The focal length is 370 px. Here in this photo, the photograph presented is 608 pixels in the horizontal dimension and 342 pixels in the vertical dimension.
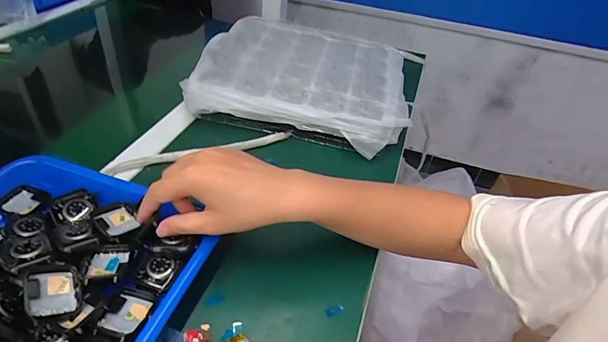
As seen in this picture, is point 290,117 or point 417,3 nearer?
point 290,117

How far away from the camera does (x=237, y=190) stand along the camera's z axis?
0.973 feet

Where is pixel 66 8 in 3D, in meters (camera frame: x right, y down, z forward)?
(-0.481, -0.329, 0.740)

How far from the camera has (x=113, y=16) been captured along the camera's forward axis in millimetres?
846

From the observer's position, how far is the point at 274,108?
0.486m

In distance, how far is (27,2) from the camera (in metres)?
0.681

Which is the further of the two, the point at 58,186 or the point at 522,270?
the point at 58,186

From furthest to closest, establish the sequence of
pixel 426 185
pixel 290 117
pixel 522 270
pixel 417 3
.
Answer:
pixel 417 3 > pixel 426 185 > pixel 290 117 > pixel 522 270

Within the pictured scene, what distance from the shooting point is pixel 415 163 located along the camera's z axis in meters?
1.286

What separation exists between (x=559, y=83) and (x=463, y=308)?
2.232 ft

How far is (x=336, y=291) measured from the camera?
0.350 m

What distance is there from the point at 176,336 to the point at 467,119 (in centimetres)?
111.1

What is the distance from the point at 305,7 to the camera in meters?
1.103

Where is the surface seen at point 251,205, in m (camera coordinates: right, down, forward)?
(-0.042, 0.028, 0.299)

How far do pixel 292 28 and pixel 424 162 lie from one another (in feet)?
2.699

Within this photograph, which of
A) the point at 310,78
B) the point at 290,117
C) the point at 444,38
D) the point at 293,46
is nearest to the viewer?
the point at 290,117

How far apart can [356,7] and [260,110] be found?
2.189ft

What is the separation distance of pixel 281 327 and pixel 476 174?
3.730 feet

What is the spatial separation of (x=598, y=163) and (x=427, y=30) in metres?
0.667

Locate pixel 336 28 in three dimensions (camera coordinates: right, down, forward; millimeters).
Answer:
(95, -420, 1117)

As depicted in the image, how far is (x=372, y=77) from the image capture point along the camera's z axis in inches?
22.06

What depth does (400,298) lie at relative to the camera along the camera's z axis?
657 mm

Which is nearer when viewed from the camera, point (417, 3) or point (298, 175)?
point (298, 175)
